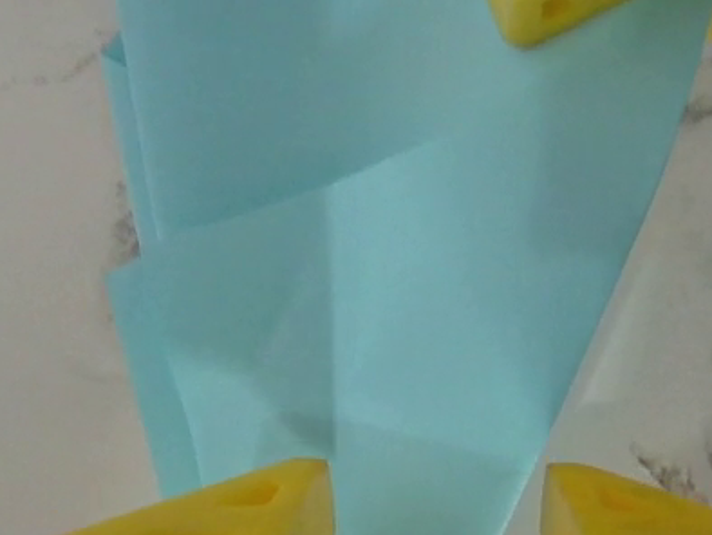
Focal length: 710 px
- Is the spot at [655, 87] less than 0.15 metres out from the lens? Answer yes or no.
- yes
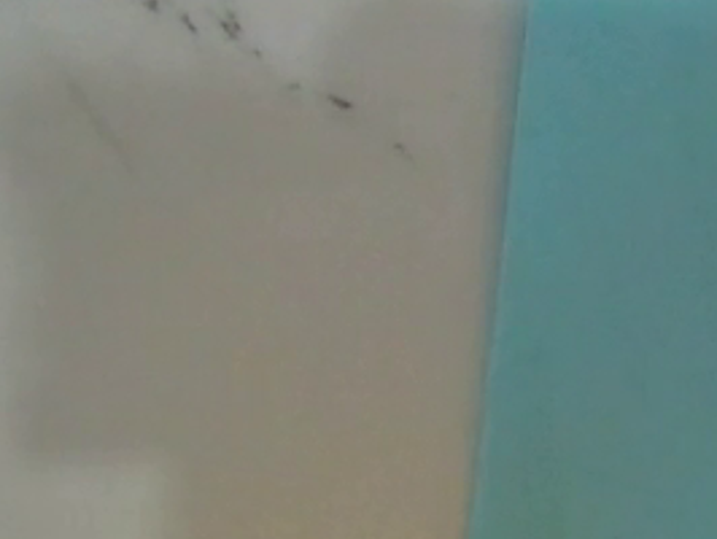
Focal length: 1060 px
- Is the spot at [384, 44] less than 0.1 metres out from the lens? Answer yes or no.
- yes
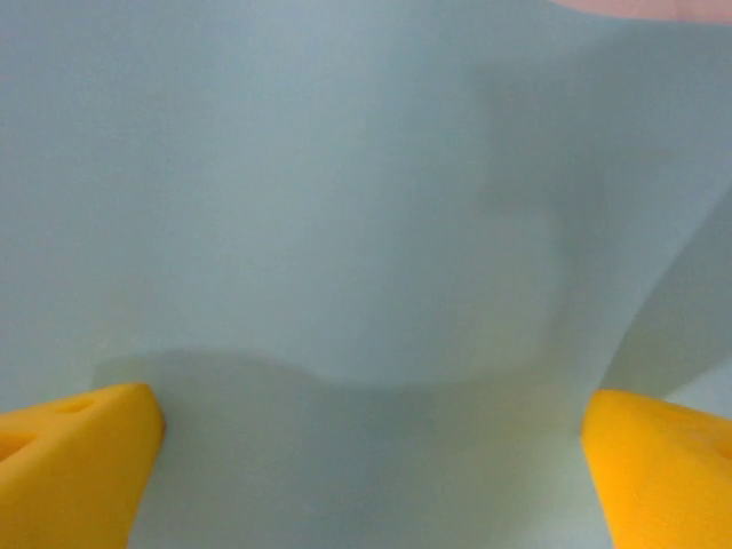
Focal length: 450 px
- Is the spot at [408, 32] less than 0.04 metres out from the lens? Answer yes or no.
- no
